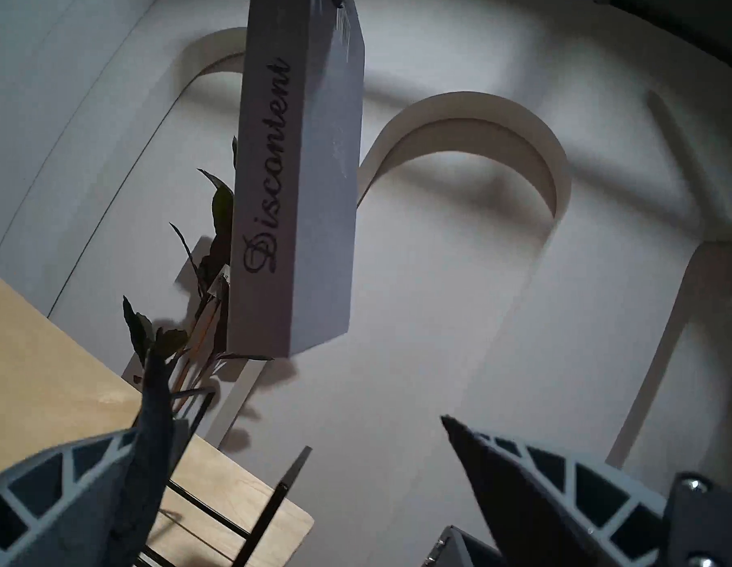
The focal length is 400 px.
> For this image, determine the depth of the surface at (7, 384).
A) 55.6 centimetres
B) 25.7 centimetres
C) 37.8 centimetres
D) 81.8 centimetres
C)
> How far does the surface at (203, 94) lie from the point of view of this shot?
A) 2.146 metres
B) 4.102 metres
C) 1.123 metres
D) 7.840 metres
A)
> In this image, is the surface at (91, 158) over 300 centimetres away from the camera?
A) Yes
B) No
B)
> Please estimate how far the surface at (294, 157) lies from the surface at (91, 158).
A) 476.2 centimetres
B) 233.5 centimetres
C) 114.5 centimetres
B)
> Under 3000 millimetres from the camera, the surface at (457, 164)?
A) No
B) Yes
B)
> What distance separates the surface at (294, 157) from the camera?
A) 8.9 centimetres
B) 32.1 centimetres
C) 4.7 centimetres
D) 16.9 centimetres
D)
